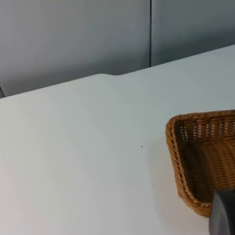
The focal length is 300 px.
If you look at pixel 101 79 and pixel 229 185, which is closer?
pixel 229 185

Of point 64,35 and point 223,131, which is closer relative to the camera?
point 223,131

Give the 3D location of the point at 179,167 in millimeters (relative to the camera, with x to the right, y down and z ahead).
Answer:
(97, 77, 465)

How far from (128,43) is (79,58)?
134 mm

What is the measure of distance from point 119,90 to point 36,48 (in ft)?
0.738

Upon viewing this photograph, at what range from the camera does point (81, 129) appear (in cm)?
62.4

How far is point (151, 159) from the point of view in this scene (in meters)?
0.547

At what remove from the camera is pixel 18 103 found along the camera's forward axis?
2.320ft

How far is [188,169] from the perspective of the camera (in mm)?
518

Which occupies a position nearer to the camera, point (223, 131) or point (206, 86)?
point (223, 131)

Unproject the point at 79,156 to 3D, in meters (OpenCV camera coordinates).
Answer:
(-0.072, 0.073, 0.571)

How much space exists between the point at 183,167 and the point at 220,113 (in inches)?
5.25

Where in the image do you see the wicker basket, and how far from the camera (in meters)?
[217, 156], 0.535 meters

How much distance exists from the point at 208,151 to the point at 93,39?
400mm

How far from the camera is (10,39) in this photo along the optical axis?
0.700 m

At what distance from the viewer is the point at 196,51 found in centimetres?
86.2

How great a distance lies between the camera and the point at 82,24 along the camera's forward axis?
724mm

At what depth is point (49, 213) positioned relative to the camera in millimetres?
489
